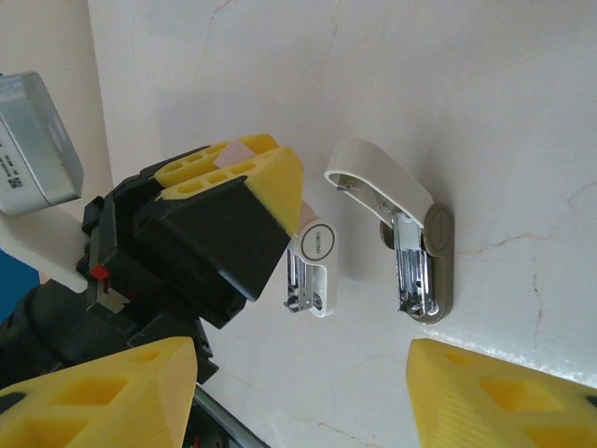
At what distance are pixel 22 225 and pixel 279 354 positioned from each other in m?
0.239

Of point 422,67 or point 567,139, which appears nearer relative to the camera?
point 567,139

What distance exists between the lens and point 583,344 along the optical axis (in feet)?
0.487

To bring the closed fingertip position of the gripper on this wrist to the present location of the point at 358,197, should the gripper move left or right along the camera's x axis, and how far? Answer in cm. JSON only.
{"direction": "right", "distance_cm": 2.7}

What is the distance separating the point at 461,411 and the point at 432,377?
0.013m

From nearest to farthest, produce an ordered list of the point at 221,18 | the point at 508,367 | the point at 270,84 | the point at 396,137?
the point at 508,367 < the point at 396,137 < the point at 270,84 < the point at 221,18

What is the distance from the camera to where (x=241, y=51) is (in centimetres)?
30.0

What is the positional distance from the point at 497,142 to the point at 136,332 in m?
0.169

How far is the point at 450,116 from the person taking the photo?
6.96 inches

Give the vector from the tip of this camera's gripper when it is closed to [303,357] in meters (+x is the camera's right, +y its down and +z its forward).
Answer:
(0.004, 0.073, 0.201)

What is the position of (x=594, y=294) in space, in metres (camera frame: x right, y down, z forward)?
(0.117, 0.028, 0.143)

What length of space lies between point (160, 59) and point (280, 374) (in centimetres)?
36.8

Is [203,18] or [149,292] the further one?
[203,18]

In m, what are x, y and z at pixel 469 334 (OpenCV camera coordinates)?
(0.088, 0.056, 0.185)

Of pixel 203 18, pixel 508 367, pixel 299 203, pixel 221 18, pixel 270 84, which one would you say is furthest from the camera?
pixel 203 18

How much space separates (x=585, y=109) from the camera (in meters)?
0.137

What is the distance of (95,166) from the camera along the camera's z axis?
69.6 cm

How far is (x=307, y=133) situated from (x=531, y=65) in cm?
13.8

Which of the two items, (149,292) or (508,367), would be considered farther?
(149,292)

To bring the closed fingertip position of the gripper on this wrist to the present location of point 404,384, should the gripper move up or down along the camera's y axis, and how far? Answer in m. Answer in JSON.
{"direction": "down", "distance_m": 0.063}

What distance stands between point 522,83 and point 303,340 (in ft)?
0.736

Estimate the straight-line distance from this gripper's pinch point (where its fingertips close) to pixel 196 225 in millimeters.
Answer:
71

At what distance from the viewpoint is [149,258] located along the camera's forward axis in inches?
5.59

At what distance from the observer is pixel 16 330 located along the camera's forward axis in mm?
150

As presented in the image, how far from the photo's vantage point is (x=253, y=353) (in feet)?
1.170

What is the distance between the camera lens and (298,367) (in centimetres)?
30.3

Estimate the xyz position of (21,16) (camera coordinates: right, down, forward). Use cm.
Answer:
(-46.5, -35.2, 61.6)
